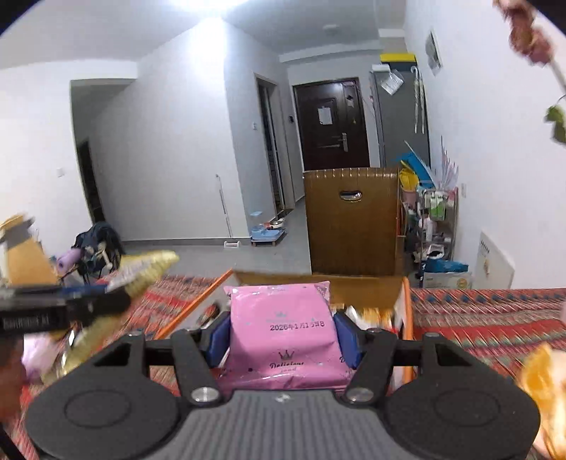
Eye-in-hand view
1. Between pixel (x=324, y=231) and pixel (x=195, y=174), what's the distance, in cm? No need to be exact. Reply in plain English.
A straight line from pixel (x=324, y=231) to pixel (x=195, y=174) would be 220 cm long.
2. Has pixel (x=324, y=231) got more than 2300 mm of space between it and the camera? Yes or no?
no
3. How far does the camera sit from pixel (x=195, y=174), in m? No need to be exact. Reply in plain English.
The camera sees pixel (x=195, y=174) at a depth of 2.74 m.
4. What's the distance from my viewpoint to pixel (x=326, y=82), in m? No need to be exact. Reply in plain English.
The estimated depth of pixel (x=326, y=82) from the camera is 3.69 m.
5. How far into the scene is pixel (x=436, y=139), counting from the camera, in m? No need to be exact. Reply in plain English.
From the viewpoint of this photo, pixel (x=436, y=139) is 1.88 m away.
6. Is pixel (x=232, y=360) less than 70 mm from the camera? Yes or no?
no
